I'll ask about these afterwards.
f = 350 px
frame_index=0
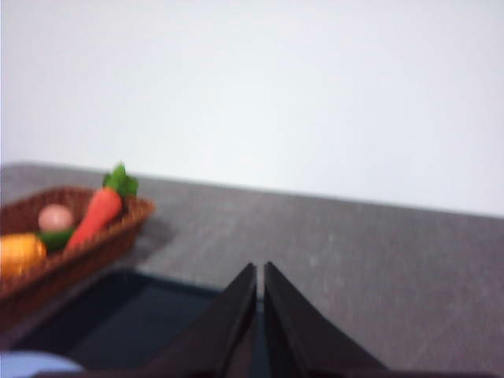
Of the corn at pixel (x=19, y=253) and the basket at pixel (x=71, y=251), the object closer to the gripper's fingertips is the basket.
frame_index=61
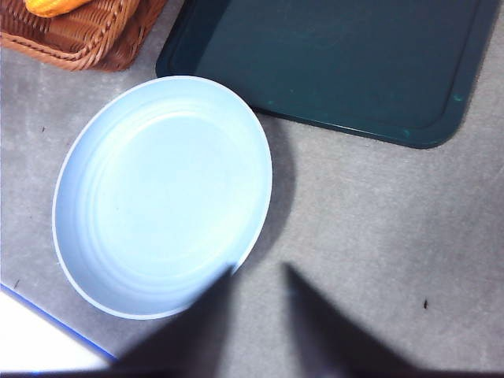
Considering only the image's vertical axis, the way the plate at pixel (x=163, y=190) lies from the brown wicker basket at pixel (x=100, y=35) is down.
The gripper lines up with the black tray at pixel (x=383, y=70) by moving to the right.
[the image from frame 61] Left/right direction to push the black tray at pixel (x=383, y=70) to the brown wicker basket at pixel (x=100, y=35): left.
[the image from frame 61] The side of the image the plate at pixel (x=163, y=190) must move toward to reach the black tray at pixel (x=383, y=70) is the right.
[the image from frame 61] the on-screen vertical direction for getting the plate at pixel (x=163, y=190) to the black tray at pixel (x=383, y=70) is up
